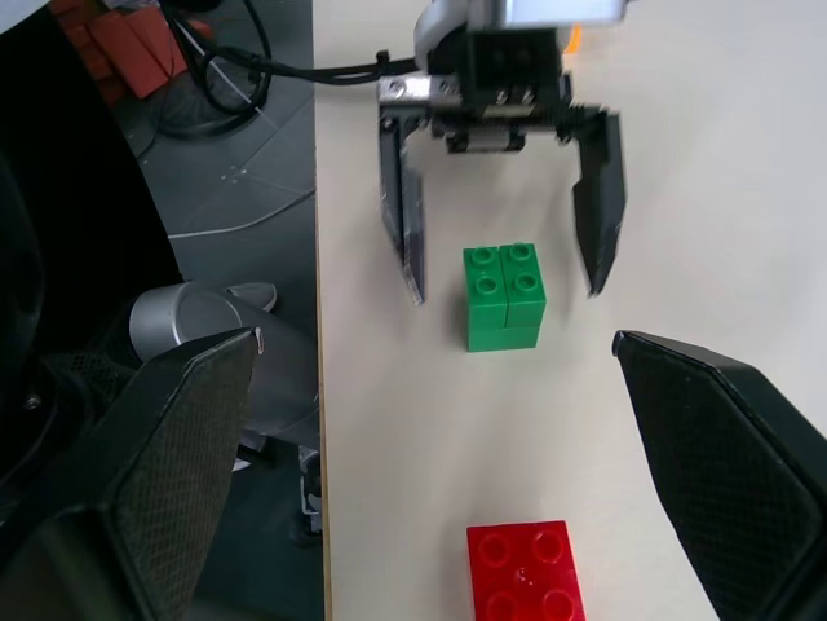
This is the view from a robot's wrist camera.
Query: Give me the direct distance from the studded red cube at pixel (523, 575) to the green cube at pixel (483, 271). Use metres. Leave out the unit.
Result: 0.112
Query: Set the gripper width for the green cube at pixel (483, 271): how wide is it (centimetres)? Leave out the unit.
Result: 1.5
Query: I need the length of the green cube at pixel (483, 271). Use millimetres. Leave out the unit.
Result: 34
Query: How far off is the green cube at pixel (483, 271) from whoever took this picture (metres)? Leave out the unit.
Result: 0.209
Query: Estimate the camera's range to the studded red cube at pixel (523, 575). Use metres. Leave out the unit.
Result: 0.149
